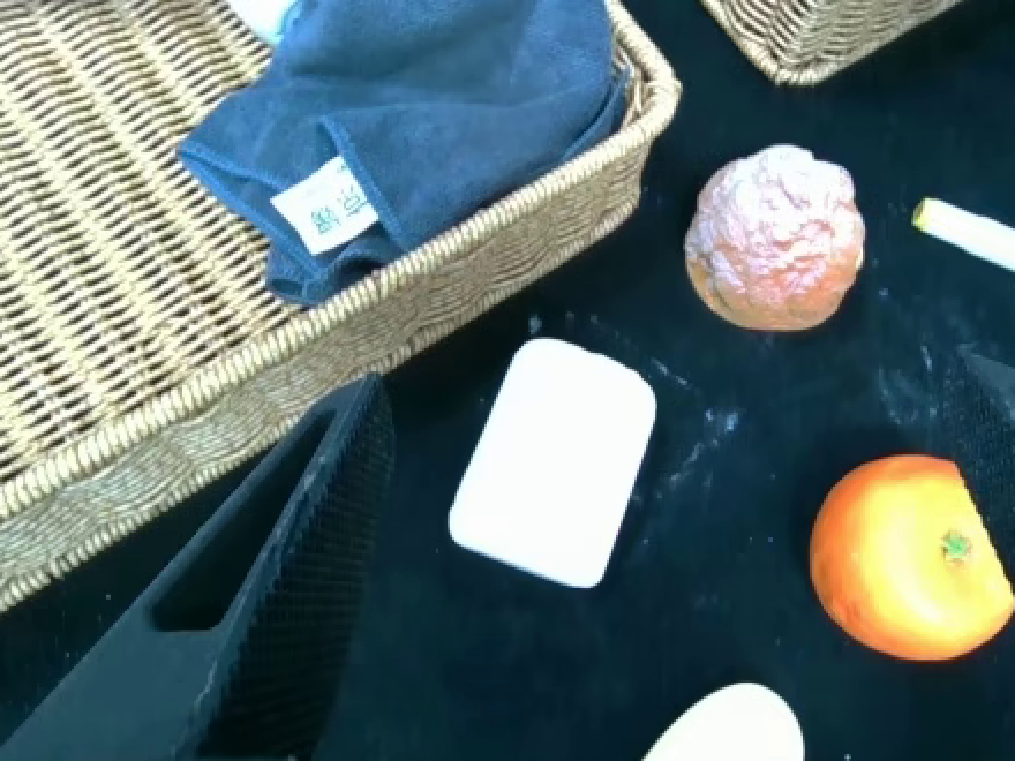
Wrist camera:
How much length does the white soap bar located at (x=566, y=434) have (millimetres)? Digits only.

84

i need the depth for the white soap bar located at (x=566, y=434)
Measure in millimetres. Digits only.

276

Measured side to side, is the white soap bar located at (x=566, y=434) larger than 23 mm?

Yes.

